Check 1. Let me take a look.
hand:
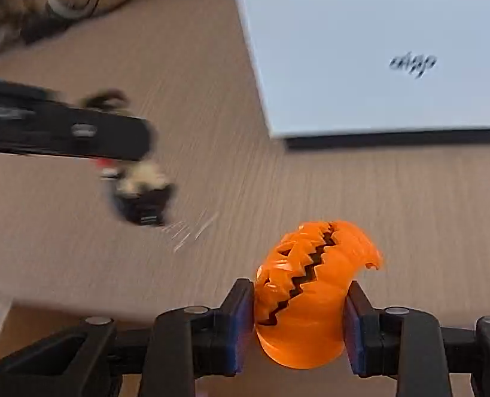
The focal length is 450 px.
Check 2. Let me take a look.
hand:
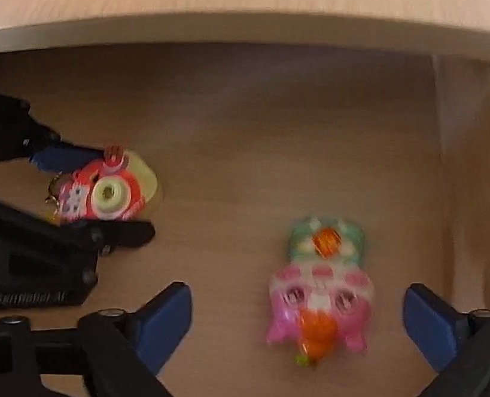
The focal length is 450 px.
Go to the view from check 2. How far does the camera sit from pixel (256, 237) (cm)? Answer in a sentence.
I'd say 24.7 centimetres.
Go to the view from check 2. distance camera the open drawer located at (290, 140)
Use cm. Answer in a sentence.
Its depth is about 26.4 centimetres.
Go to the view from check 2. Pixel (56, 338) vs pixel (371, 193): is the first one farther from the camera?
no
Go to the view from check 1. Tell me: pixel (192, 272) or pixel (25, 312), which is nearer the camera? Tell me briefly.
Pixel (192, 272), by the look of it.
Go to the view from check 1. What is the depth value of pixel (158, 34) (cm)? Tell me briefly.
58.5 centimetres from the camera.
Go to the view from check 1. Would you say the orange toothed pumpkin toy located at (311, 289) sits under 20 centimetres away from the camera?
yes
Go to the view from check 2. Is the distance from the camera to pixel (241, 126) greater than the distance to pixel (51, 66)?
no
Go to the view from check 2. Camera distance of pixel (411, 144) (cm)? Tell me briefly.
24.9 centimetres.
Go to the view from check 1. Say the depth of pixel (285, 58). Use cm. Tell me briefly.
About 28.9 centimetres.
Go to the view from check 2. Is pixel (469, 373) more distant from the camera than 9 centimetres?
no
